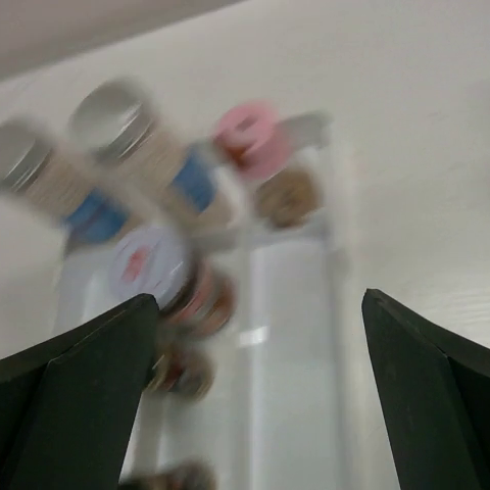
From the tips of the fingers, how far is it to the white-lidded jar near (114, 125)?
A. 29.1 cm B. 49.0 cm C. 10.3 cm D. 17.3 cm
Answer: D
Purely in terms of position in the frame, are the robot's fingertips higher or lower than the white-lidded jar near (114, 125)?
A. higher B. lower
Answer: B
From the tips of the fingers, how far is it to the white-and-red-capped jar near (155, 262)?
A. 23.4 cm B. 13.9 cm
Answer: B
